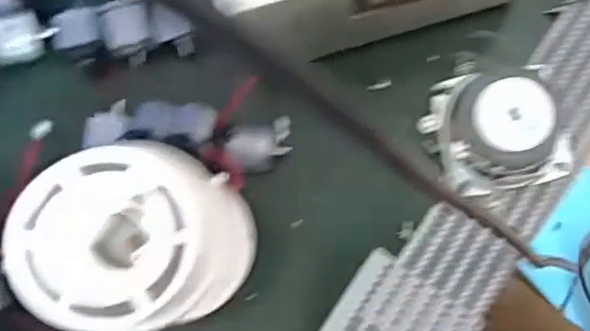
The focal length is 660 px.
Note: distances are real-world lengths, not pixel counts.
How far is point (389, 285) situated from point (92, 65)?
158 millimetres

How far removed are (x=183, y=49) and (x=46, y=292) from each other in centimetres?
12.8

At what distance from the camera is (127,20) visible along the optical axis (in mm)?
298

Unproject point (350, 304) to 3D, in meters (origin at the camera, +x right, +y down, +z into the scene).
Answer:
(0.025, 0.061, 0.287)

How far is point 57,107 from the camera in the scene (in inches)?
11.88

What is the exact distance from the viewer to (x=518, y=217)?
0.926ft

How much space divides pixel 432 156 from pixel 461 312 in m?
0.071

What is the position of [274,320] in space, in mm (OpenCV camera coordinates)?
(-11, 93, 399)

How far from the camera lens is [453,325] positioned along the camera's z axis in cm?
27.7

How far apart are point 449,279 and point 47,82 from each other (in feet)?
0.618

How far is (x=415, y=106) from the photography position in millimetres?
298

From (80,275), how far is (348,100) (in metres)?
0.137

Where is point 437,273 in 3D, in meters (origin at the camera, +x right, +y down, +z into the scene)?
(0.063, 0.048, 0.283)

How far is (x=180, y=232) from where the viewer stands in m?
0.214

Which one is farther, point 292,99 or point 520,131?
point 292,99

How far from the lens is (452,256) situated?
0.931 ft

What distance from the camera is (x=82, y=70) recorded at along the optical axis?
30.3 cm

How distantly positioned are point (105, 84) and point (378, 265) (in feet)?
0.462

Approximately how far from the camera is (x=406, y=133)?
297 mm
